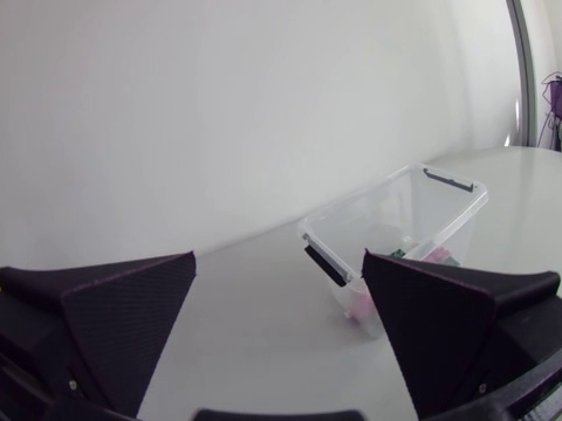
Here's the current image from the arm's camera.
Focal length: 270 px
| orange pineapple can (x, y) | no orange pineapple can visible |
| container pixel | (401, 222) |
